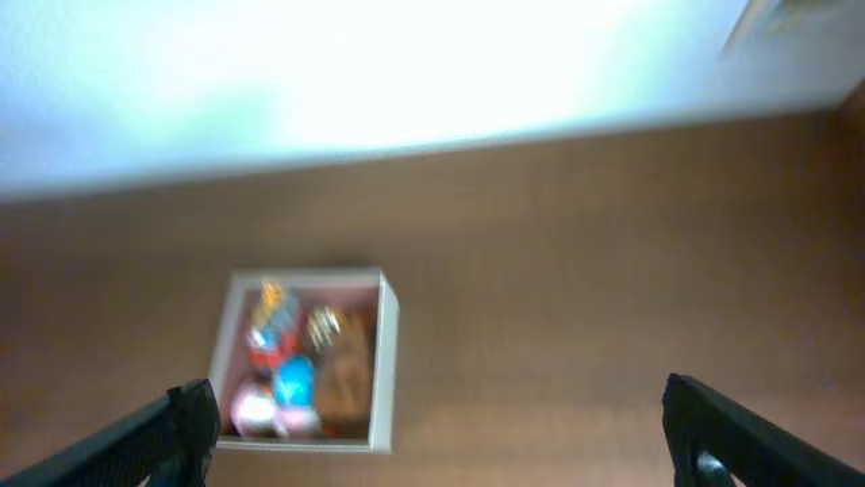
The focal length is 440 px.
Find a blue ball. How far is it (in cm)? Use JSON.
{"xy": [295, 374], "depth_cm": 51.6}
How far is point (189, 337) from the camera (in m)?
0.62
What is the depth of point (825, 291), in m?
0.54
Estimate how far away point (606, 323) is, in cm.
55.6
